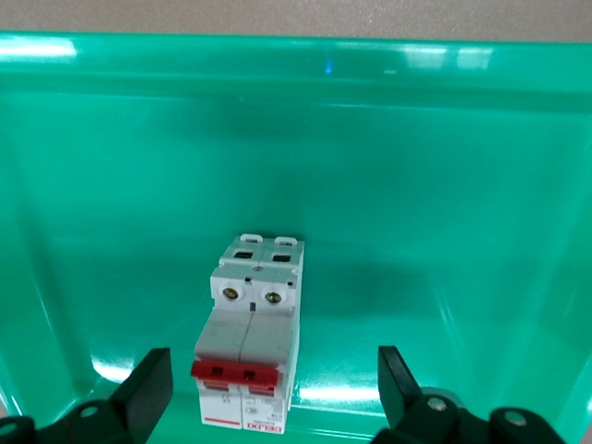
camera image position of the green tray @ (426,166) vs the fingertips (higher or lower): higher
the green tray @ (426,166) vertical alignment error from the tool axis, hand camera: up: 85 mm
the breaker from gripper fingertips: 34 mm
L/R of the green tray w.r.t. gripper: right
